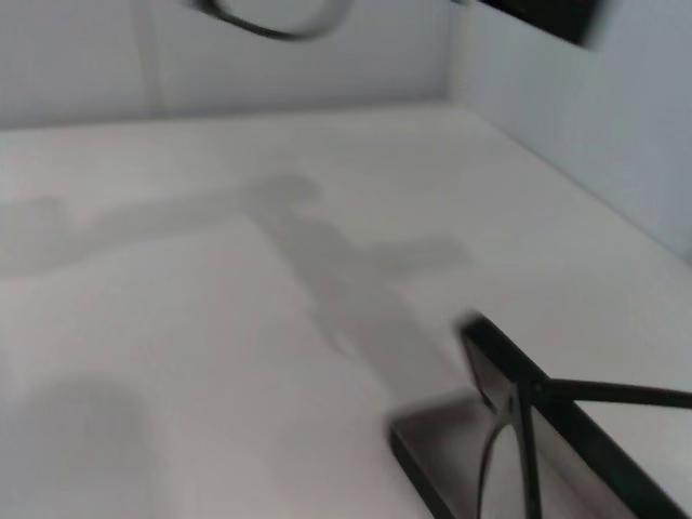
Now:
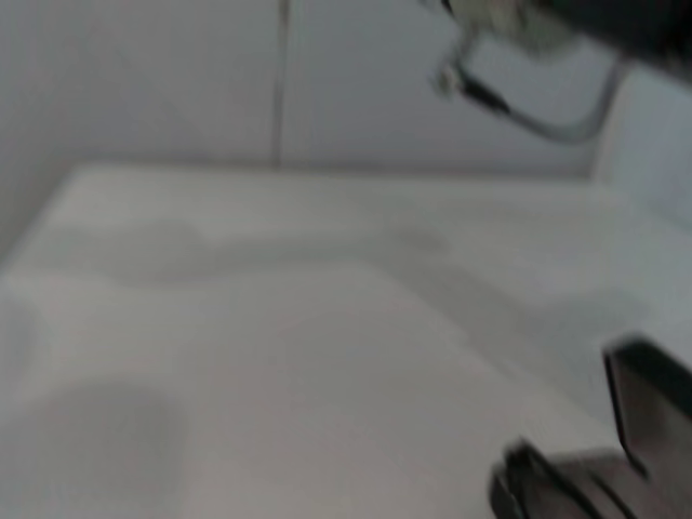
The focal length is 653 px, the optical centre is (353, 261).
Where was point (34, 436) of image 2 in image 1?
[16, 411]
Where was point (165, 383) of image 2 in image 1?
[114, 348]
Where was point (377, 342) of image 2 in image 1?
[286, 284]
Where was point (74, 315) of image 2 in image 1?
[16, 296]
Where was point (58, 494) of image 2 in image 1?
[52, 454]
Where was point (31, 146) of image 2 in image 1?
out of view
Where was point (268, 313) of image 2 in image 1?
[189, 269]
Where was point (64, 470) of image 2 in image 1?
[50, 435]
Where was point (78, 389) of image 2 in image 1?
[41, 365]
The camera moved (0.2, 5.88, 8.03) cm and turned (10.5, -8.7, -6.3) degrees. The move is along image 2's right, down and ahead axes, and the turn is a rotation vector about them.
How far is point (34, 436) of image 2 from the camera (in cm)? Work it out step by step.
Match in image 1: (16, 411)
Lens distortion: small
Without the rotation = (16, 411) rotated by (-10.5, 8.7, 6.3) degrees = (99, 496)
Disparity in x = 99 - 34 = 65 px
Pixels from centre = 99 - 353 = -254 px
Depth = (focal length * move right - pixels from centre * move ahead) / disparity = (653 * 0.2 - (-254) * 8.03) / 65 = (130.6 - (-2039.62)) / 65 = 2170.22 / 65 = 33.4 cm
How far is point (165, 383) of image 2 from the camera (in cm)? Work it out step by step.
Match in image 1: (114, 348)
Lens distortion: small
Without the rotation = (114, 348) rotated by (-10.5, 8.7, 6.3) degrees = (200, 446)
Disparity in y = 446 - 383 = 63 px
Pixels from centre = 446 - 261 = 185 px
Depth = (focal length * move down - pixels from centre * move ahead) / disparity = (653 * 5.88 - 185 * 8.03) / 63 = (3839.64 - 1485.55) / 63 = 2354.09 / 63 = 37.4 cm
